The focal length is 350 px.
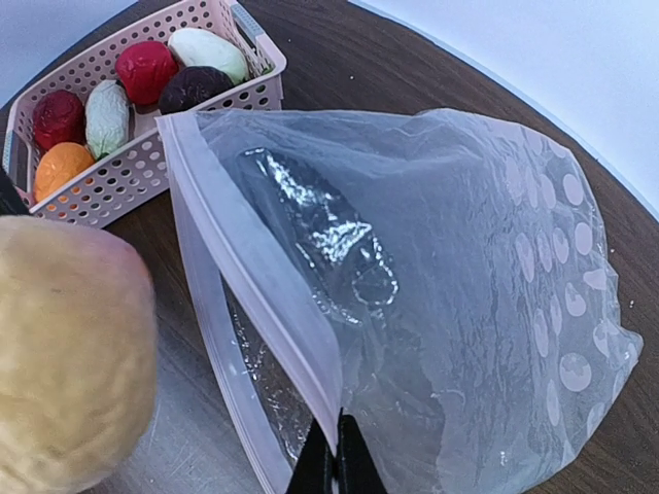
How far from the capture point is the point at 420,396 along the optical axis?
235 millimetres

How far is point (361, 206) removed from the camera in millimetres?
281

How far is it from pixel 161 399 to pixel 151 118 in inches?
11.61

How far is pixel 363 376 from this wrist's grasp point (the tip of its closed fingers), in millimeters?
154

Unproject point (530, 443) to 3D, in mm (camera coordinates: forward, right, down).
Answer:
(216, 156, 158)

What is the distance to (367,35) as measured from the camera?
395 mm

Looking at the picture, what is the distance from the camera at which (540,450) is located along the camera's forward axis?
8.41 inches

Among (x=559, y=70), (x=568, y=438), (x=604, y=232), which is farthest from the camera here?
(x=559, y=70)

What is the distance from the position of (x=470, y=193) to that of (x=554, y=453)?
24.0 cm

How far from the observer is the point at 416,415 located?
0.23 meters

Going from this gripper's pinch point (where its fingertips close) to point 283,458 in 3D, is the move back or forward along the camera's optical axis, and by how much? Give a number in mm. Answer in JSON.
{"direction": "forward", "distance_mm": 123}

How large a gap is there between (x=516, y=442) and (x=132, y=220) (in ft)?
1.28

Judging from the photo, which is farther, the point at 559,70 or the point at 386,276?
the point at 559,70

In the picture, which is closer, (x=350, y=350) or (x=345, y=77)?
(x=350, y=350)

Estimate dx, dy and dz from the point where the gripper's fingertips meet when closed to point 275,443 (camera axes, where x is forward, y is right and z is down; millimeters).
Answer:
(125, -43, 85)

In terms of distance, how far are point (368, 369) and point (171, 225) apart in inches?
8.32

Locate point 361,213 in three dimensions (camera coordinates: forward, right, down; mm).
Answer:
(279, 22, -25)

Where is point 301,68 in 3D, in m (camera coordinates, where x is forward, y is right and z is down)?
(0.370, -0.039, -0.205)

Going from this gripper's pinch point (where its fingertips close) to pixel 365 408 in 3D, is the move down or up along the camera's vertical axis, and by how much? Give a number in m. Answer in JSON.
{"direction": "down", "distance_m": 0.062}

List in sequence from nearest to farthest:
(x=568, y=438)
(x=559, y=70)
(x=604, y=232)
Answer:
(x=568, y=438)
(x=604, y=232)
(x=559, y=70)

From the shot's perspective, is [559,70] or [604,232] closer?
[604,232]

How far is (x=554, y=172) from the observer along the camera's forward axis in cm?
31.0

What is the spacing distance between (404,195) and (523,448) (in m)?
0.23

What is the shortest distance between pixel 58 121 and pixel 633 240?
0.64 meters

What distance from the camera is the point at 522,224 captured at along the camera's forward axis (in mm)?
286

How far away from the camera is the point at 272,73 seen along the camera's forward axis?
253 mm

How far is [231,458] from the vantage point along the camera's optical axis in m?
0.22
